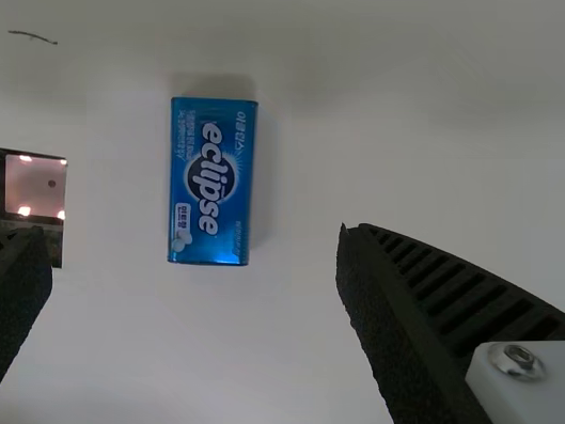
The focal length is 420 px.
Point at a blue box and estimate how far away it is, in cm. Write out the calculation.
Position in the image: (213, 129)
Edge pixels: (206, 264), (214, 100)
Apparent span = sqrt((214 - 206)**2 + (264 - 100)**2) = 164 px
Real span ~ 7.5 cm
Depth = focal length * real span / apparent span = 420 * 7.5 / 164 = 19.2 cm
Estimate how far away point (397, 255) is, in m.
0.096
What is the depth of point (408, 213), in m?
0.218
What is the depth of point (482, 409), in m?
0.058
